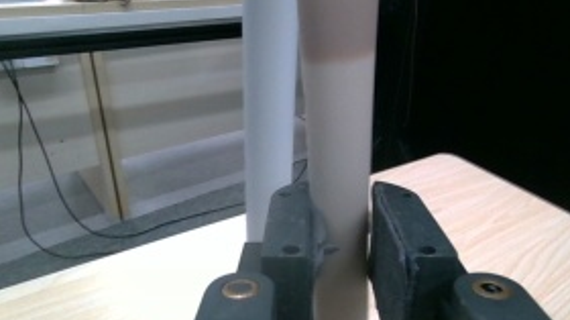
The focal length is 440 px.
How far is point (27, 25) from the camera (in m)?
0.871
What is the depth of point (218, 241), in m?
0.488
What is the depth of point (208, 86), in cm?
152.4
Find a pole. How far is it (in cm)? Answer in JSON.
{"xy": [269, 70], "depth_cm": 14.2}
